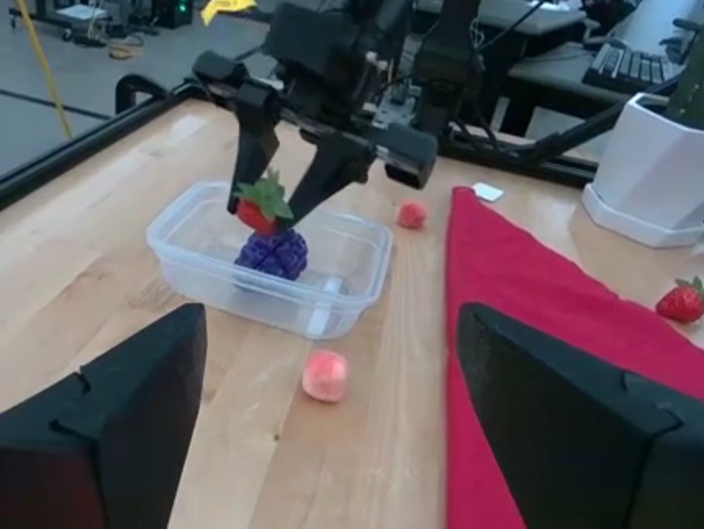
From the lens, the tupperware near x=270, y=261 is about 15.6 inches away.
The sideways correction needed to align the end effector with the tupperware near x=270, y=261 is 0.9 inches to the left.
